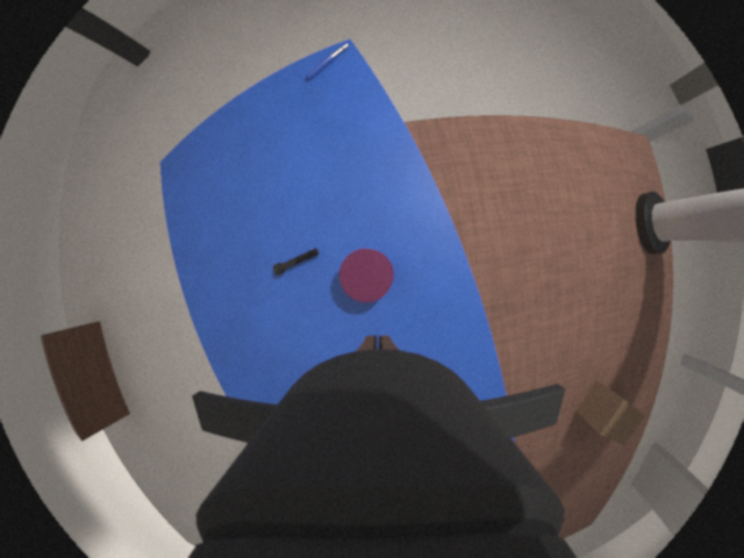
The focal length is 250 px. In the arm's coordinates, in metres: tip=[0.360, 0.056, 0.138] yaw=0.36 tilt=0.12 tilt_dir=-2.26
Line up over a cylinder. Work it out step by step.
Cylinder: pixel (366, 274)
Where the gripper would land: (385, 317)
Error right in the image ~ -0.014 m
Error up in the image ~ 0.044 m
Image right, in the arm's axes = (cos(yaw), sin(yaw)) = (cos(0.36), sin(0.36)) = (0.936, 0.352)
Image up, in the arm's axes = (-sin(yaw), cos(yaw)) = (-0.352, 0.936)
Move = error right * image right + error up * image up = -0.014 * (0.936, 0.352) + 0.044 * (-0.352, 0.936) = (-0.029, 0.036) m
Target = tip + move = (0.360, 0.056) + (-0.029, 0.036) = (0.331, 0.092) m
Distance to move = sqrt((-0.029)**2 + 0.036**2) = 0.046 m
Lined up before moving (within 0.02 m)? 0.046 >= 0.02, so no
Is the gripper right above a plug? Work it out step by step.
Plug: pixel (324, 62)
Where the gripper would land: (385, 317)
Error right in the image ~ -0.062 m
Error up in the image ~ 0.307 m
Image right, in the arm's axes = (cos(yaw), sin(yaw)) = (cos(0.36), sin(0.36)) = (0.936, 0.352)
Image up, in the arm's axes = (-sin(yaw), cos(yaw)) = (-0.352, 0.936)
Move = error right * image right + error up * image up = -0.062 * (0.936, 0.352) + 0.307 * (-0.352, 0.936) = (-0.166, 0.266) m
Target = tip + move = (0.360, 0.056) + (-0.166, 0.266) = (0.194, 0.322) m
Distance to move = sqrt((-0.166)**2 + 0.266**2) = 0.314 m
Lined up (within 0.02 m)? 0.314 >= 0.02, so no
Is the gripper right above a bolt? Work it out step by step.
Bolt: pixel (294, 262)
Where the gripper would land: (385, 317)
Error right in the image ~ -0.090 m
Error up in the image ~ 0.057 m
Image right, in the arm's axes = (cos(yaw), sin(yaw)) = (cos(0.36), sin(0.36)) = (0.936, 0.352)
Image up, in the arm's axes = (-sin(yaw), cos(yaw)) = (-0.352, 0.936)
Move = error right * image right + error up * image up = -0.090 * (0.936, 0.352) + 0.057 * (-0.352, 0.936) = (-0.104, 0.022) m
Target = tip + move = (0.360, 0.056) + (-0.104, 0.022) = (0.256, 0.078) m
Distance to move = sqrt((-0.104)**2 + 0.022**2) = 0.106 m
Lined up (within 0.02 m)? 0.106 >= 0.02, so no
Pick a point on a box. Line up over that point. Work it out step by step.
Box: pixel (606, 413)
Where the gripper would land: (385, 317)
Error right in the image ~ 0.277 m
Error up in the image ~ -0.128 m
Image right, in the arm's axes = (cos(yaw), sin(yaw)) = (cos(0.36), sin(0.36)) = (0.936, 0.352)
Image up, in the arm's axes = (-sin(yaw), cos(yaw)) = (-0.352, 0.936)
Move = error right * image right + error up * image up = 0.277 * (0.936, 0.352) + (-0.128) * (-0.352, 0.936) = (0.304, -0.022) m
Target = tip + move = (0.360, 0.056) + (0.304, -0.022) = (0.664, 0.034) m
Distance to move = sqrt(0.304**2 + (-0.022)**2) = 0.305 m
Lined up before moving (within 0.02 m)? 0.305 >= 0.02, so no
